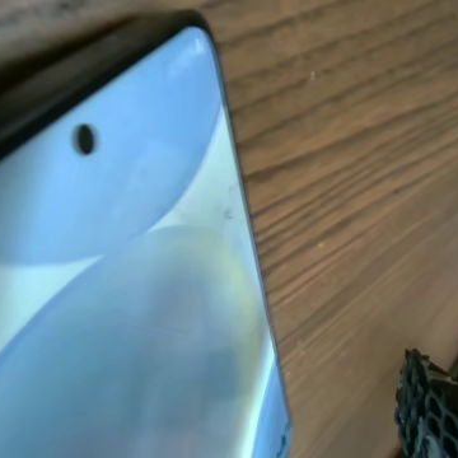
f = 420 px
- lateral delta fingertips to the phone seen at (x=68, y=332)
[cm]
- Left: 3.2 cm.
